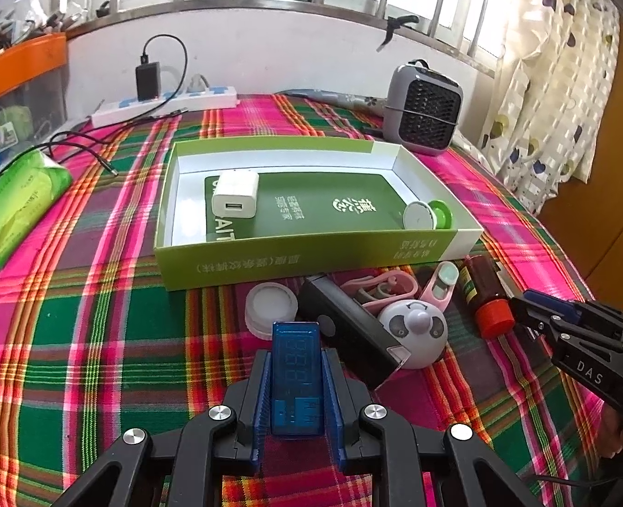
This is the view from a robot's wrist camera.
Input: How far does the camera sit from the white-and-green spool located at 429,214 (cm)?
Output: Around 20.7 centimetres.
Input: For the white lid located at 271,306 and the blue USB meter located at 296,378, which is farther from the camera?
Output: The white lid, by depth.
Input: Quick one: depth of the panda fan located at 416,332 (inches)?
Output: Looks like 5.6 inches.
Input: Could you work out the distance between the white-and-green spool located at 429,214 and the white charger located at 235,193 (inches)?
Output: I get 5.8 inches.
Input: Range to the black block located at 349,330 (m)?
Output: About 0.134 metres.
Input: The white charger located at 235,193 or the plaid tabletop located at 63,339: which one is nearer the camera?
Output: the plaid tabletop
